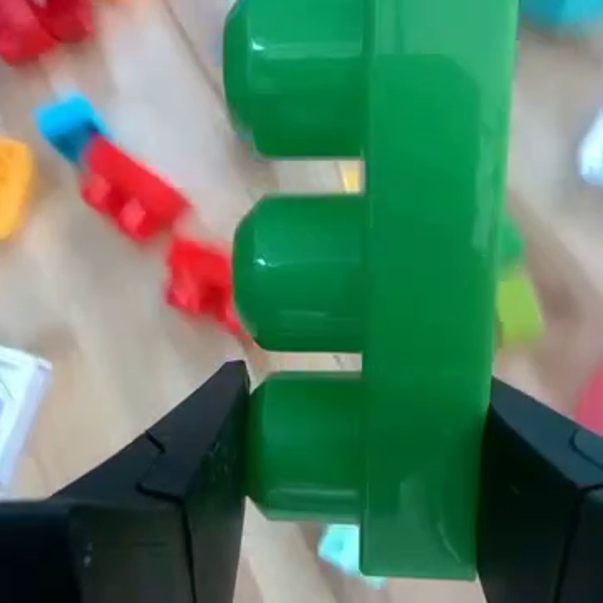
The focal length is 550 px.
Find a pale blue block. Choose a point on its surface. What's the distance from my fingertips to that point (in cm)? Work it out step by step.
Where the fingertips would meet: pixel (356, 390), depth: about 10.9 cm
Pale blue block: pixel (69, 124), depth: about 33.5 cm
Ahead = object depth - fingertip depth = 33.5 - 10.9 = 22.6 cm
Right of the fingertips: about -15.5 cm
Down from the fingertips: about -12.5 cm
Straight-line distance = sqrt(ahead^2 + right^2 + down^2) = sqrt(22.6^2 + (-15.5)^2 + (-12.5)^2) = 30.1 cm
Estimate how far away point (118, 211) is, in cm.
32.7
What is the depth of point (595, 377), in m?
0.28
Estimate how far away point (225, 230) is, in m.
0.33
